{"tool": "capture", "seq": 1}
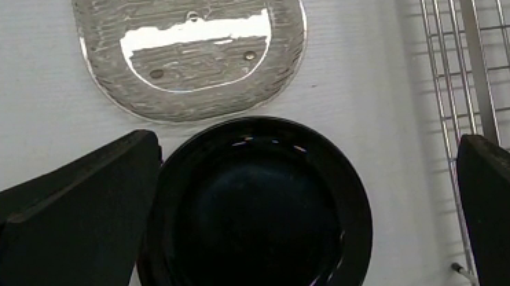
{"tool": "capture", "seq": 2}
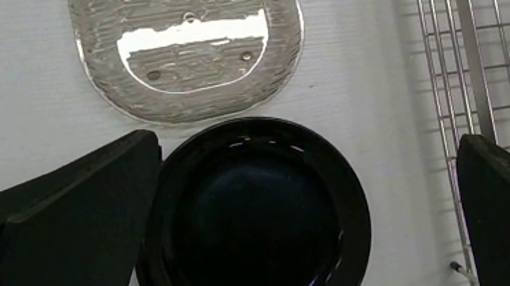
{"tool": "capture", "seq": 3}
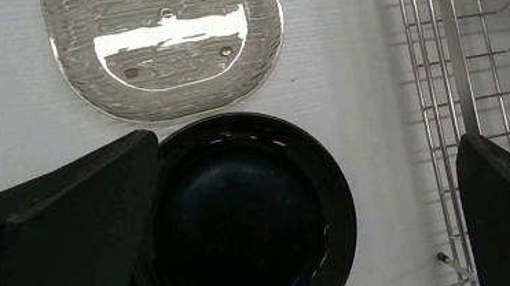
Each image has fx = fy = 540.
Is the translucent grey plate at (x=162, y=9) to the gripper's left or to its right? Left
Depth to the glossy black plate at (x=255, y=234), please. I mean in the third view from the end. 13.7 inches
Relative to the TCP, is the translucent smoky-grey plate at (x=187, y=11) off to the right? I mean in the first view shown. Nope
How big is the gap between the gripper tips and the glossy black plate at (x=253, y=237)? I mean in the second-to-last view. 8.5 inches
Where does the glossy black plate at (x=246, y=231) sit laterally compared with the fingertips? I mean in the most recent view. 1.7 inches to the left
